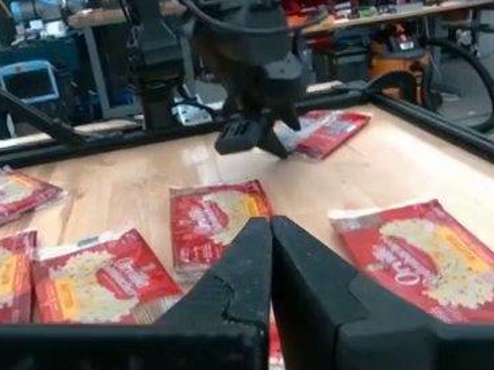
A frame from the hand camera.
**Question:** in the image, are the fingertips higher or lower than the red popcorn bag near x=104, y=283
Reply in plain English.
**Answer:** In the image, the fingertips appear higher than the red popcorn bag near x=104, y=283.

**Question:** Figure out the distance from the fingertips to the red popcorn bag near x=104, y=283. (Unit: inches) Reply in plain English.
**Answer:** The Euclidean distance from the gripper fingertips to the red popcorn bag near x=104, y=283 is 11.4 in.

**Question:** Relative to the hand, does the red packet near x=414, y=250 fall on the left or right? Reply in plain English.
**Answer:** To line up with the red packet near x=414, y=250, the gripper must shift right.

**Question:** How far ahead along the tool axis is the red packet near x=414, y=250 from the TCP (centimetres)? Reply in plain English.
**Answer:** Depth-wise, along the approach, the red packet near x=414, y=250 lies in front of the fingers by 21.4 cm.

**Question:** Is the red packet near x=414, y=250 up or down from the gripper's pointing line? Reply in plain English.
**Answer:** To aim directly at the red packet near x=414, y=250, the end effector must shift, in its own frame, down.

